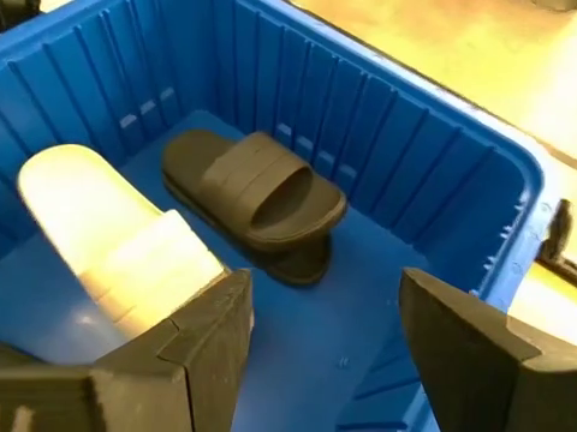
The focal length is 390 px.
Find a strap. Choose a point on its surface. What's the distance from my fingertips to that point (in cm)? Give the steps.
Where the fingertips would meet: at (332, 283), depth: about 10.9 cm
Strap: at (247, 173), depth: about 35.5 cm
Ahead = object depth - fingertip depth = 35.5 - 10.9 = 24.6 cm
Right of the fingertips: about -5.4 cm
Down from the fingertips: about -5.8 cm
Total distance = sqrt(ahead^2 + right^2 + down^2) = sqrt(24.6^2 + (-5.4)^2 + (-5.8)^2) = 25.8 cm
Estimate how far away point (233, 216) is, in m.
0.358
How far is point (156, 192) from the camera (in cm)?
47.9
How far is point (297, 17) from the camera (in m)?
0.356
